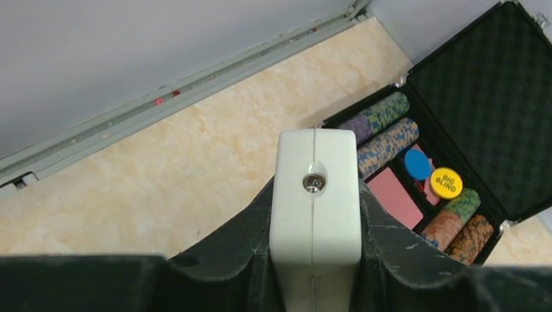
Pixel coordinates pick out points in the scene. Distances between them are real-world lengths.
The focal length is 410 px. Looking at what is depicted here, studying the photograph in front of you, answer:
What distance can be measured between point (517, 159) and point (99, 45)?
591 millimetres

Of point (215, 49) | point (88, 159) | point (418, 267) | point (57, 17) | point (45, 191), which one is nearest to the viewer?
point (418, 267)

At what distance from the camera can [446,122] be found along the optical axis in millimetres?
641

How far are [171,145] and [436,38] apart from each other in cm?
53.3

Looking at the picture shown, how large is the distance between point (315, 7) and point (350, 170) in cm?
62.7

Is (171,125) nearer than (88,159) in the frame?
No

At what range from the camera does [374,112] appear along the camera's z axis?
0.58 meters

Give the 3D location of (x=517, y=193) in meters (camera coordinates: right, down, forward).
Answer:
(0.385, 0.060, 0.610)

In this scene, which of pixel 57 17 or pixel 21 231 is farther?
pixel 21 231

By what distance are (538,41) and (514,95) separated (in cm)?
8.3

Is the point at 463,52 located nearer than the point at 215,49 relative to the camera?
No

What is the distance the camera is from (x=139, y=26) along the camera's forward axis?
0.39m

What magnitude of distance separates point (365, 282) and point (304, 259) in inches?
0.57

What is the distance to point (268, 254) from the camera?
8.7 cm

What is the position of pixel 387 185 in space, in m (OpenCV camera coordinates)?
(0.159, 0.041, 0.566)

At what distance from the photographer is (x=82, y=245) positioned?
403mm

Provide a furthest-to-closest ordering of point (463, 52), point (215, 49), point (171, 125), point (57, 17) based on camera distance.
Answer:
point (463, 52) > point (215, 49) > point (171, 125) > point (57, 17)

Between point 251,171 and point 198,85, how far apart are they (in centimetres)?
14.5

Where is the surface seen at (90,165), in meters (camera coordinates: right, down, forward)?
(-0.189, 0.009, 0.437)

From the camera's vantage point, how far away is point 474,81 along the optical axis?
602mm

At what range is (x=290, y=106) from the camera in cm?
58.1

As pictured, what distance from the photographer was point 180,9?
1.346ft

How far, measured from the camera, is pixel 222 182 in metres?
0.49
